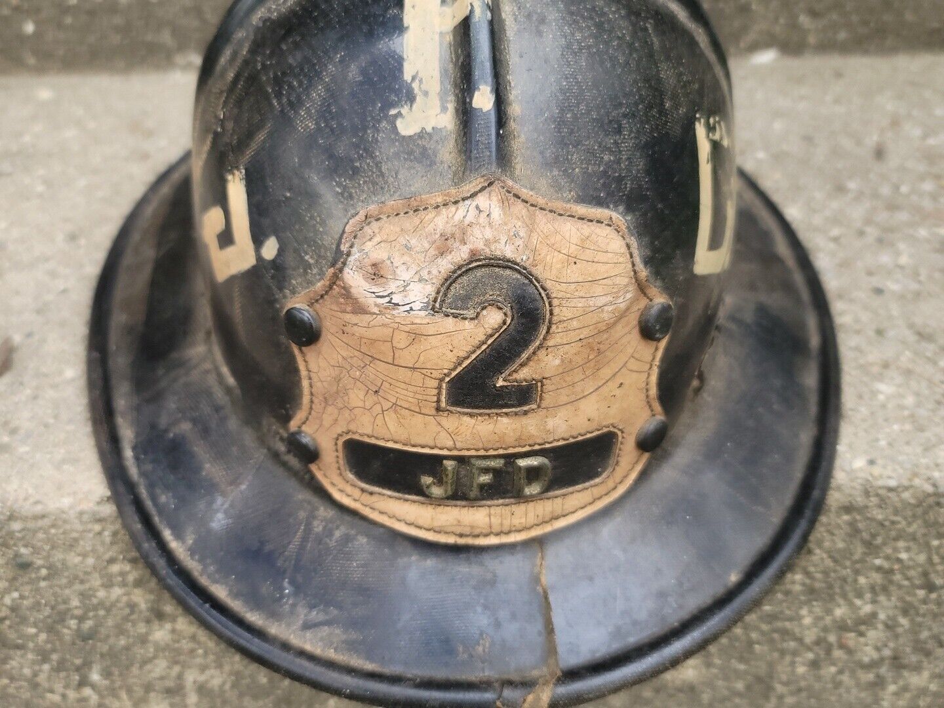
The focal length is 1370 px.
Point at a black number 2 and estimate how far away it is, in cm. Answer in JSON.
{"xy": [504, 345], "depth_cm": 50.8}
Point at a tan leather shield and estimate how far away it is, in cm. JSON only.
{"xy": [478, 364], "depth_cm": 51.1}
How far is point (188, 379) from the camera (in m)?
0.613
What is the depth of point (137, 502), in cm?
58.8
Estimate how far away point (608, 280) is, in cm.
51.1
